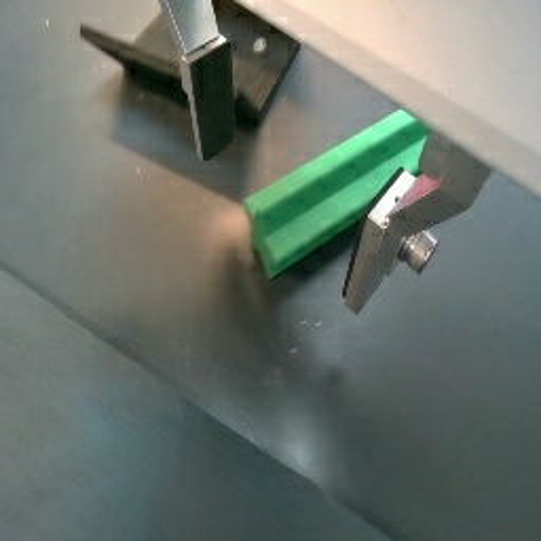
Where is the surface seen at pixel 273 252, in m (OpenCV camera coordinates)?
(0.005, -0.007, 0.162)

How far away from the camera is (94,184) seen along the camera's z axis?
0.210 m

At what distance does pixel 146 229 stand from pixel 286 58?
145 mm

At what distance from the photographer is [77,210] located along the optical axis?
202 mm

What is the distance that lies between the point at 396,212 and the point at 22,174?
0.233m

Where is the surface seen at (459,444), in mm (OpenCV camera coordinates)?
(88, 59, 147)

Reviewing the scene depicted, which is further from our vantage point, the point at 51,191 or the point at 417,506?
the point at 51,191

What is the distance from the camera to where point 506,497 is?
0.139 m

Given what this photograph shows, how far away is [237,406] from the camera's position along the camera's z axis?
15.5 cm

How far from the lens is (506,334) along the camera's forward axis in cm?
16.8

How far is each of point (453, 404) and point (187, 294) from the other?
0.139 metres

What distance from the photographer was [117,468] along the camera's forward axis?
0.110 metres

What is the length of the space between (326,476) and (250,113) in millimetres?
167

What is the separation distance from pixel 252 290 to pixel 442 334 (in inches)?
3.94

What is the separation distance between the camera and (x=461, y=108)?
6.1cm

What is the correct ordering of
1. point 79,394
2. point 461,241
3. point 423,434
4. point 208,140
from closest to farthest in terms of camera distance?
1. point 79,394
2. point 423,434
3. point 208,140
4. point 461,241

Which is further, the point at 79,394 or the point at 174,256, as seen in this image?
the point at 174,256

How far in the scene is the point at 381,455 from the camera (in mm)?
146

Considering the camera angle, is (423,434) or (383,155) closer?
(423,434)

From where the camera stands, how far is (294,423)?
15.2 centimetres

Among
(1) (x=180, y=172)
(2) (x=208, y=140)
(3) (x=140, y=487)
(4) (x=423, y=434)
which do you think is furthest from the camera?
(1) (x=180, y=172)

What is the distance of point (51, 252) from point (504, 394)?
0.246 m

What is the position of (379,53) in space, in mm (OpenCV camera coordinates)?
(24, -33, 67)
